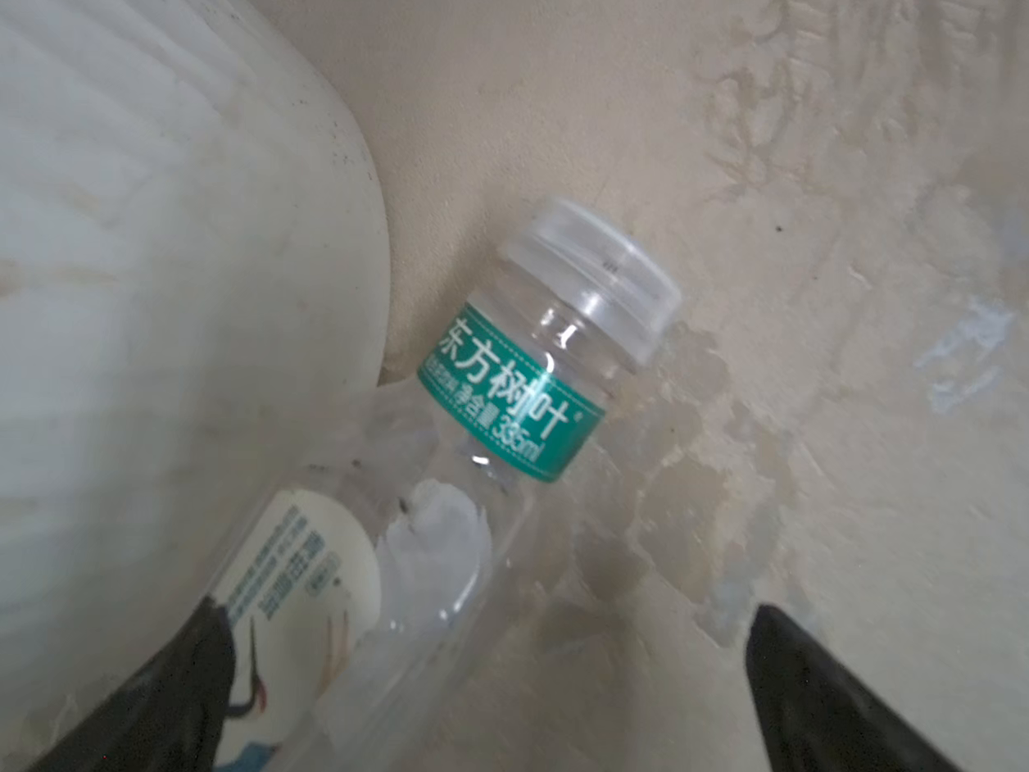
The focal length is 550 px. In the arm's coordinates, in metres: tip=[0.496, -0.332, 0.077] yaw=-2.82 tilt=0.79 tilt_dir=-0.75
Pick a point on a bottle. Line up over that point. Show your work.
Bottle: pixel (374, 580)
Where the gripper would land: (575, 568)
Error right in the image ≈ -0.020 m
Error up in the image ≈ 0.008 m (as if seen from straight overhead; perspective puts the point's pixel below the landing spot)
Image right, in the arm's axes = (cos(yaw), sin(yaw)) = (cos(-2.82), sin(-2.82)) = (-0.949, -0.316)
Image up, in the arm's axes = (-sin(yaw), cos(yaw)) = (0.316, -0.949)
Move = error right × image right + error up × image up = -0.020 × (-0.949, -0.316) + 0.008 × (0.316, -0.949) = (0.022, -0.001) m
New position = tip + move = (0.496, -0.332) + (0.022, -0.001) = (0.518, -0.333) m
Distance to move = √(0.022² + (-0.001)²) = 0.022 m
Lined up already (within 0.02 m)? 0.022 ≥ 0.02, so no
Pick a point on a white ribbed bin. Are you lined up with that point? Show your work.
White ribbed bin: pixel (63, 238)
Where the gripper would land: (575, 568)
Error right in the image ≈ -0.035 m
Error up in the image ≈ 0.055 m
Image right, in the arm's axes = (cos(yaw), sin(yaw)) = (cos(-2.82), sin(-2.82)) = (-0.949, -0.316)
Image up, in the arm's axes = (-sin(yaw), cos(yaw)) = (0.316, -0.949)
Move = error right × image right + error up × image up = -0.035 × (-0.949, -0.316) + 0.055 × (0.316, -0.949) = (0.051, -0.041) m
New position = tip + move = (0.496, -0.332) + (0.051, -0.041) = (0.547, -0.373) m
Distance to move = √(0.051² + (-0.041)²) = 0.065 m
Lined up (within 0.02 m)? 0.065 ≥ 0.02, so no
